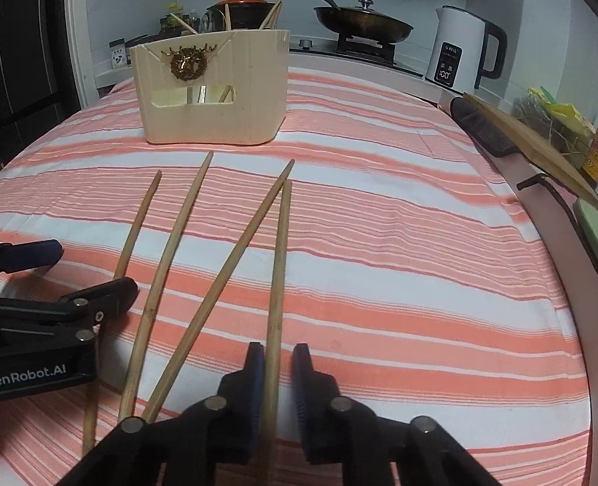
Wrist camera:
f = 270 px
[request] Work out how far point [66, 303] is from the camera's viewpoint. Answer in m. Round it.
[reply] Estimated at 0.08 m.
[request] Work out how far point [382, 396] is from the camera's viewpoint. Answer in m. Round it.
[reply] Estimated at 0.11 m.
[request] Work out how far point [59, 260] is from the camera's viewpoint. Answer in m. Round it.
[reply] Estimated at 0.14 m.
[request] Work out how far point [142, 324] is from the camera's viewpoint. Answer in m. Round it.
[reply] Estimated at 0.12 m.
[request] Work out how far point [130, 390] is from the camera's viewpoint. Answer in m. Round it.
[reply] Estimated at 0.10 m.
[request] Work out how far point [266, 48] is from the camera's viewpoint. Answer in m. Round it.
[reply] Estimated at 0.20 m.
